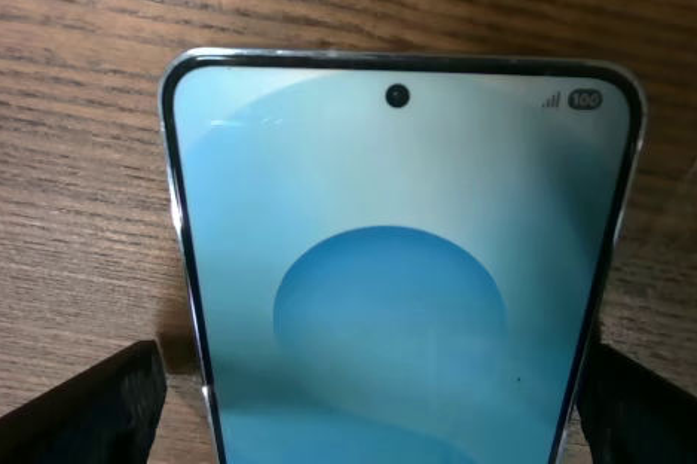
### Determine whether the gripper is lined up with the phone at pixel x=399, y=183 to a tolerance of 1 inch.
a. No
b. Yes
a. No

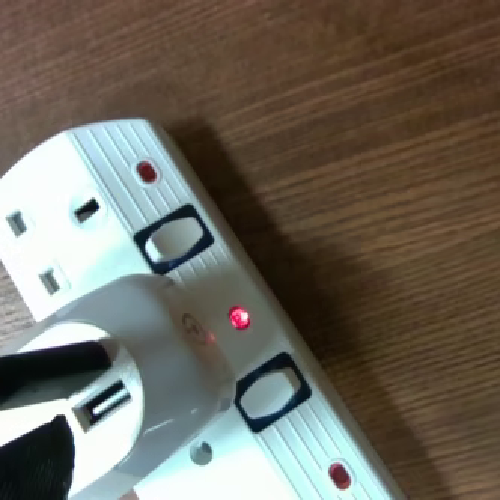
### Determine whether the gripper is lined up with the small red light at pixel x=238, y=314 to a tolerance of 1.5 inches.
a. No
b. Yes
b. Yes

